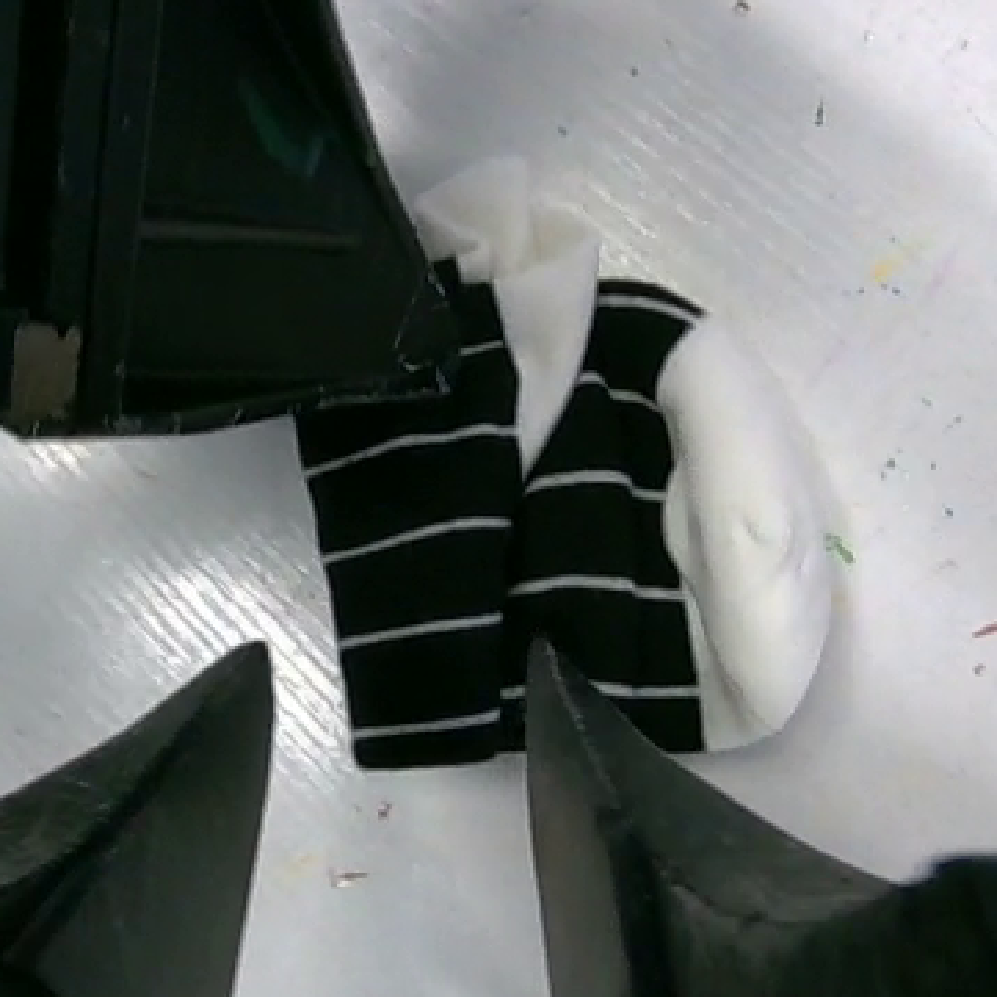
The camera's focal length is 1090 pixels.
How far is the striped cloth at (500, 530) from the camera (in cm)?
19.0
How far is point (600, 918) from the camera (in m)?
0.08
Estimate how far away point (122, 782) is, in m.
0.10
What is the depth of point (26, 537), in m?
0.22
